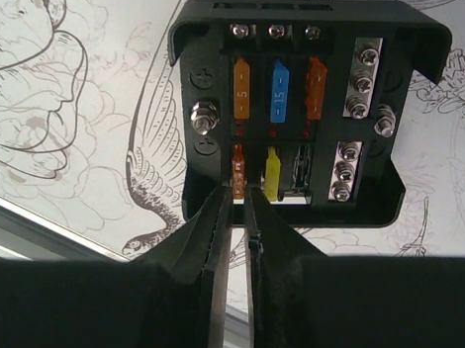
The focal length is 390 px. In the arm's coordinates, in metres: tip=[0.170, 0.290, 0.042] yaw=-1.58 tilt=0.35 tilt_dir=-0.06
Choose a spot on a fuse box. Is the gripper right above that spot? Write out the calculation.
Fuse box: at (294, 84)
Spot straight below the gripper: (229, 184)
Gap right in the picture ~ 0.024 m
Gap up in the picture ~ 0.042 m
Picture right, in the arm's axes = (cos(yaw), sin(yaw)) = (cos(-1.58), sin(-1.58)) = (-0.009, -1.000)
Picture up, in the arm's axes = (-sin(yaw), cos(yaw)) = (1.000, -0.009)
Move = gap right * picture right + gap up * picture up = 0.024 * (-0.009, -1.000) + 0.042 * (1.000, -0.009) = (0.042, -0.024) m
Goal = tip + move = (0.170, 0.290) + (0.042, -0.024) = (0.212, 0.266) m
Distance to move = sqrt(0.042**2 + (-0.024)**2) = 0.048 m
Lined up (within 0.02 m)? 0.048 >= 0.02, so no
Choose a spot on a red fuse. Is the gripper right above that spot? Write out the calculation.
Red fuse: at (316, 76)
Spot straight below the gripper: (229, 184)
Gap right in the picture ~ 0.030 m
Gap up in the picture ~ 0.046 m
Picture right, in the arm's axes = (cos(yaw), sin(yaw)) = (cos(-1.58), sin(-1.58)) = (-0.009, -1.000)
Picture up, in the arm's axes = (-sin(yaw), cos(yaw)) = (1.000, -0.009)
Move = gap right * picture right + gap up * picture up = 0.030 * (-0.009, -1.000) + 0.046 * (1.000, -0.009) = (0.046, -0.030) m
Goal = tip + move = (0.170, 0.290) + (0.046, -0.030) = (0.216, 0.260) m
Distance to move = sqrt(0.046**2 + (-0.030)**2) = 0.055 m
Lined up (within 0.02 m)? 0.055 >= 0.02, so no
